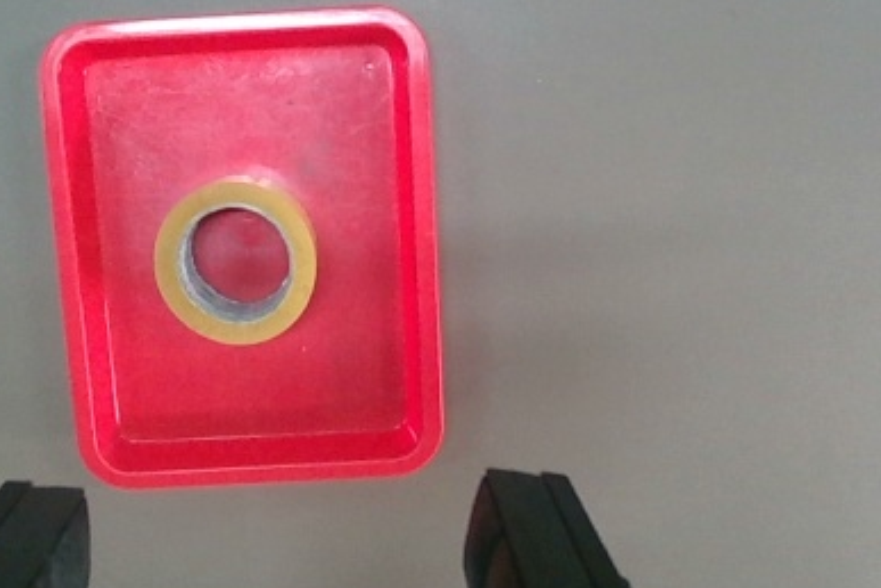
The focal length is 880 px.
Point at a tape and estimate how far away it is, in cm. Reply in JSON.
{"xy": [235, 263], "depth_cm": 64.3}
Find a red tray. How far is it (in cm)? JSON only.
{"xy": [119, 372], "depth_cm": 65.6}
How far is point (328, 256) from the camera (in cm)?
64.2
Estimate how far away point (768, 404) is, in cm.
65.6
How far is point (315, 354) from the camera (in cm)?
65.2
